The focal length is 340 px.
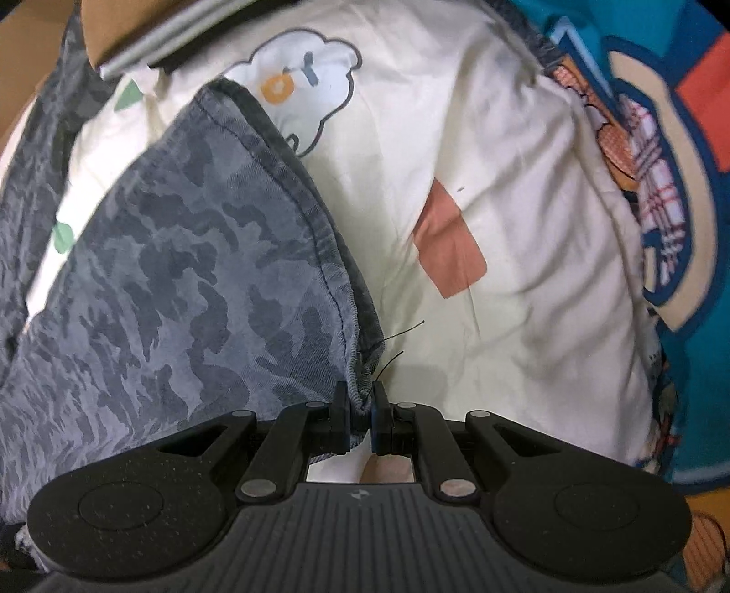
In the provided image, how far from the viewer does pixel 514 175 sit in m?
0.213

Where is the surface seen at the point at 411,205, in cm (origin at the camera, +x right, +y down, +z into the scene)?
(3.4, -7.3, 23.4)

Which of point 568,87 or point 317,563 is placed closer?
point 317,563

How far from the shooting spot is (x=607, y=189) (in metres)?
0.197

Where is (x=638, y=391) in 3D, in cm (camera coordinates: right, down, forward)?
(21.4, 6.6, 19.4)

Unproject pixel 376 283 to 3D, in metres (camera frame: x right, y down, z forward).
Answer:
(0.009, -0.017, 0.249)

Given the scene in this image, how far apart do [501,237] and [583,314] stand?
3.32 inches

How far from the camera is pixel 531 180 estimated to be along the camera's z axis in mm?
209

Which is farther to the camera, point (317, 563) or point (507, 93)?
point (507, 93)

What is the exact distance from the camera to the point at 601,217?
0.648ft

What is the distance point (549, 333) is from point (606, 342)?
0.047 meters

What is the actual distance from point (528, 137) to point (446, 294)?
0.134m

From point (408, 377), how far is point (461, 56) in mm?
255

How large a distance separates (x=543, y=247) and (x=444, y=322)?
0.092 metres

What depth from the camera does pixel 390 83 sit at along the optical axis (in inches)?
8.58

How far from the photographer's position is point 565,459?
60mm

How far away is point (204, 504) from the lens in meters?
0.048

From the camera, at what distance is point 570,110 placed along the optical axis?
0.191m

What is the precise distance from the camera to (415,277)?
24.4cm

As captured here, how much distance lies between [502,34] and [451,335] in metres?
0.260

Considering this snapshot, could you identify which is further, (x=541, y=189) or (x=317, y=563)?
(x=541, y=189)
